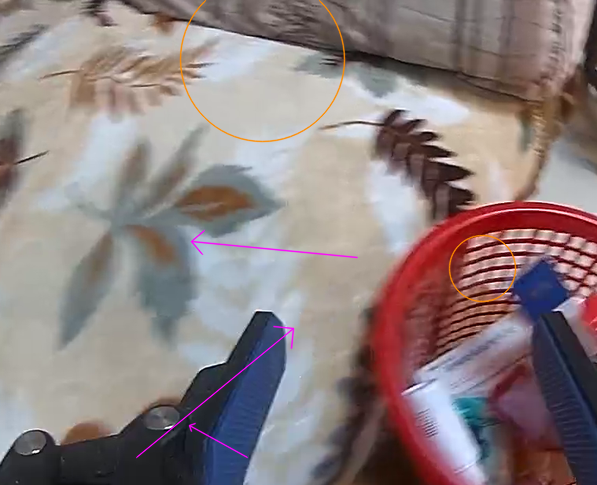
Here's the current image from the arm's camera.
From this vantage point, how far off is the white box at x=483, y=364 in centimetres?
31.2
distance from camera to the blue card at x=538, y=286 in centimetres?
27.2
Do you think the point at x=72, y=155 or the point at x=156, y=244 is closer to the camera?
point at x=156, y=244
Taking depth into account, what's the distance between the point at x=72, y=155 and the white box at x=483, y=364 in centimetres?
33.5
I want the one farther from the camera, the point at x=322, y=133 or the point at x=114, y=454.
point at x=322, y=133
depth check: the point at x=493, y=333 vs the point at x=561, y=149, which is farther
point at x=561, y=149
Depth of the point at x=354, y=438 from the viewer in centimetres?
25.0
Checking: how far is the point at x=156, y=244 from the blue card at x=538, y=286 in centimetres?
23.2
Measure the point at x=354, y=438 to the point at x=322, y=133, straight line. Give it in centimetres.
20.5
